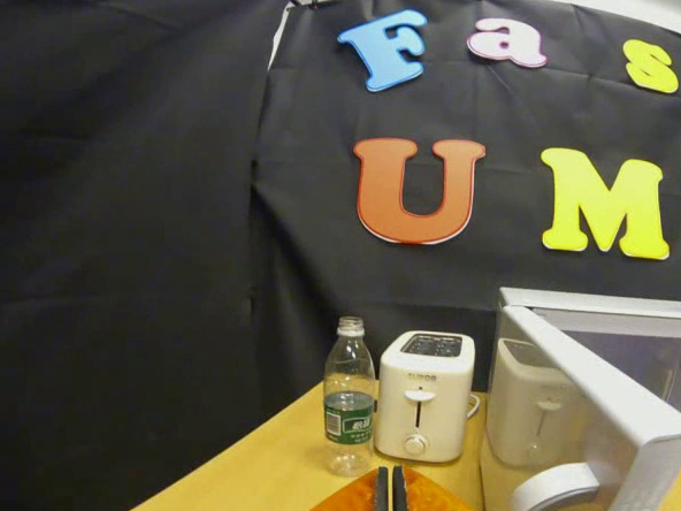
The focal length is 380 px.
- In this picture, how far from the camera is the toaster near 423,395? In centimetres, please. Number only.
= 38.8
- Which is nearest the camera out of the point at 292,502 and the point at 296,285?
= point at 292,502
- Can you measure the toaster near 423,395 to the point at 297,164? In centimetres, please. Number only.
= 66.5
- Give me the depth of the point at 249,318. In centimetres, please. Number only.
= 82.9
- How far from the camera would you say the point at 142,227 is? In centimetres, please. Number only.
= 65.2
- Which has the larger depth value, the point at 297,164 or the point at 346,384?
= point at 297,164
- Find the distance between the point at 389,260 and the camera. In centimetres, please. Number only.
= 81.2
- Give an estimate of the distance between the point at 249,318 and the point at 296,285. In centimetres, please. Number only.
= 14.0
